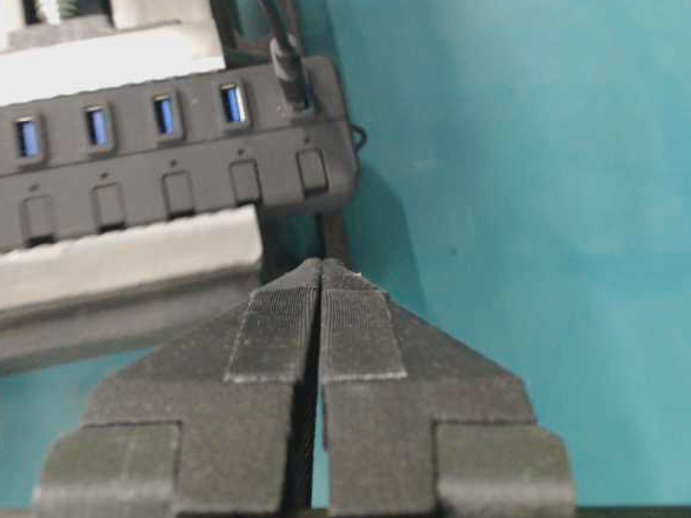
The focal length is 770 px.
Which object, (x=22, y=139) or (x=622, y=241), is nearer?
(x=22, y=139)

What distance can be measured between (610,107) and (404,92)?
0.08m

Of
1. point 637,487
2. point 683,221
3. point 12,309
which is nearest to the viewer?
point 12,309

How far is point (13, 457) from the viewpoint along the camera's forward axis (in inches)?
10.34

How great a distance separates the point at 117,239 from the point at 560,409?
0.17 m

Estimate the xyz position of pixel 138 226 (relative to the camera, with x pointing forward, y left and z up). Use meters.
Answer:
(0.227, 0.062, 0.010)

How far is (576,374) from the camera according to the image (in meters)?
0.28

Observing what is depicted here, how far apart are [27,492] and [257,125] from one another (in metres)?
0.15

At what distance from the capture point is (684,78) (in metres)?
0.31

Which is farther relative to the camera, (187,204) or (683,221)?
(683,221)

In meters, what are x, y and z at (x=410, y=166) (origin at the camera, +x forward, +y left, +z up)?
(0.296, -0.025, 0.036)

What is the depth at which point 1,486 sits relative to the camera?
26.0cm

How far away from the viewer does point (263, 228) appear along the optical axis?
241 mm

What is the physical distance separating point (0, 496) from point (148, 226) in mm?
113

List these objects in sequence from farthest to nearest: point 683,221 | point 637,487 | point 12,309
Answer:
point 683,221
point 637,487
point 12,309

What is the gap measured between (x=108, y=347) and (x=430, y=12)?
0.596 ft

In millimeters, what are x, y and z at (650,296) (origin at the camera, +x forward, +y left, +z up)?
(292, -116, -14)

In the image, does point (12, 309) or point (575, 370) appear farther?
point (575, 370)

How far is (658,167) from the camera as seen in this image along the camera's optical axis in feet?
0.99

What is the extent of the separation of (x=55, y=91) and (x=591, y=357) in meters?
0.21

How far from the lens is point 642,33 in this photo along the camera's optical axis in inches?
12.40

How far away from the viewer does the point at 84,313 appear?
22.8cm

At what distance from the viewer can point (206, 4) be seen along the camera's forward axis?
0.27 metres
